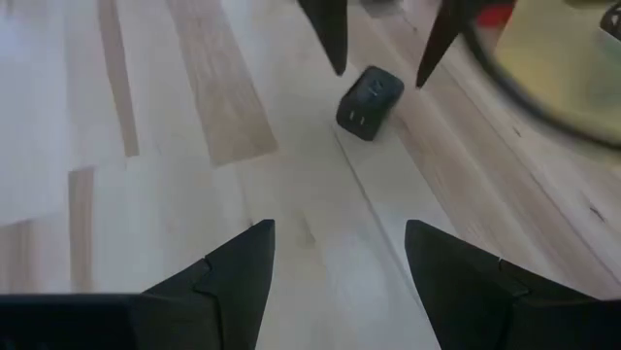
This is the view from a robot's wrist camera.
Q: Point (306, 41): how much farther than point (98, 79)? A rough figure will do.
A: about 39 millimeters
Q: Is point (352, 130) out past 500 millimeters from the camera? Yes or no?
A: no
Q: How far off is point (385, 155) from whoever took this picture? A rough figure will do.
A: about 226 millimeters
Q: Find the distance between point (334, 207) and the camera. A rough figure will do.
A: about 203 millimeters
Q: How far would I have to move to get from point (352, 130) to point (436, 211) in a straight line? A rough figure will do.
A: about 79 millimeters
